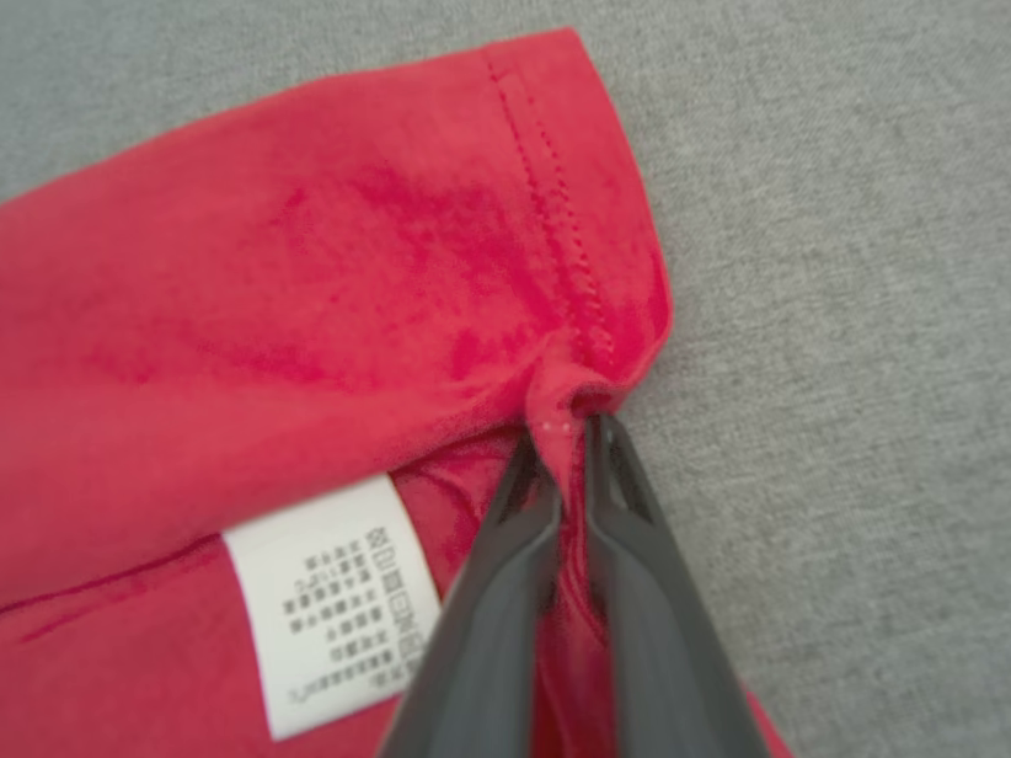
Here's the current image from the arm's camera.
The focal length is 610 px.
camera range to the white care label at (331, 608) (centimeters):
9
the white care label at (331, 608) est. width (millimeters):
27
